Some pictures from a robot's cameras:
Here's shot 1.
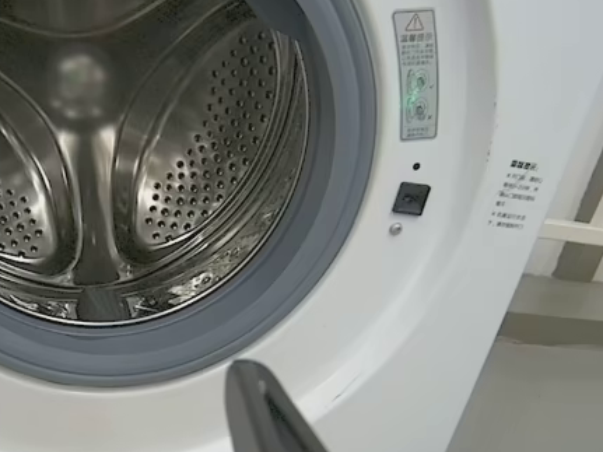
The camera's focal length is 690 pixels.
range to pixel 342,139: 462 millimeters.
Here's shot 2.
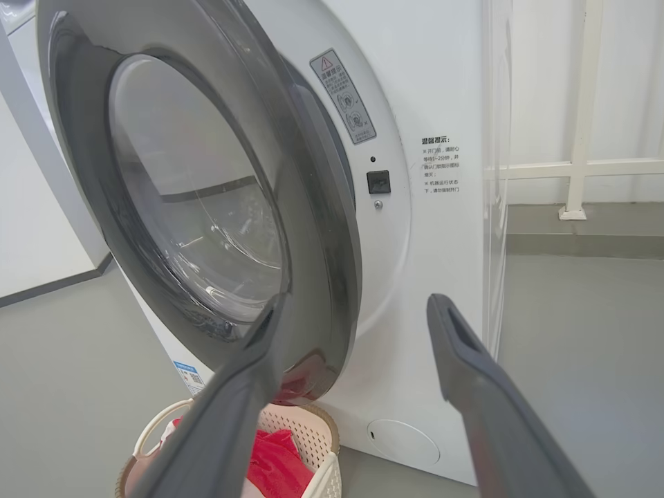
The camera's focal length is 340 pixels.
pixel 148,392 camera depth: 775 millimeters.
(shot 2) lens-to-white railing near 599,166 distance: 854 millimeters.
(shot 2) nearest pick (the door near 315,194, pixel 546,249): The door near 315,194.
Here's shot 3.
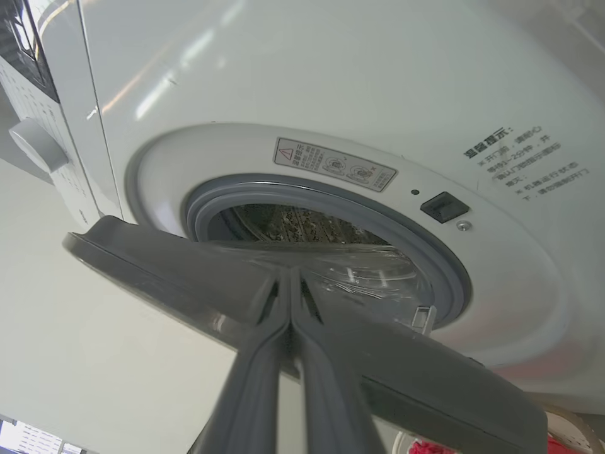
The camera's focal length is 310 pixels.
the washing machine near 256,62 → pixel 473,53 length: 80 millimeters.
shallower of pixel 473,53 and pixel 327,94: Pixel 473,53.
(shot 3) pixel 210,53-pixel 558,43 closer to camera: Pixel 558,43.
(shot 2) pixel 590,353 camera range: 617 millimeters.
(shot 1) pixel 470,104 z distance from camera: 479 millimeters.
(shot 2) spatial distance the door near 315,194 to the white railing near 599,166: 992 millimeters.
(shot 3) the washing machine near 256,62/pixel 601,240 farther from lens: Pixel 601,240.
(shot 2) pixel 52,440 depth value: 701 millimeters.
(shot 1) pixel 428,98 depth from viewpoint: 472 millimeters.
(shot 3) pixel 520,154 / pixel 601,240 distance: 73 millimeters.
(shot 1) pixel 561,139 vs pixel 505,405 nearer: Pixel 561,139.
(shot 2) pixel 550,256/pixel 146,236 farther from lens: Pixel 550,256.
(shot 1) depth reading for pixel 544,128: 490 millimeters.
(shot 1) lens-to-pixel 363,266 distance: 503 millimeters.
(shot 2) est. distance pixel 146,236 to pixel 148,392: 481 millimeters.
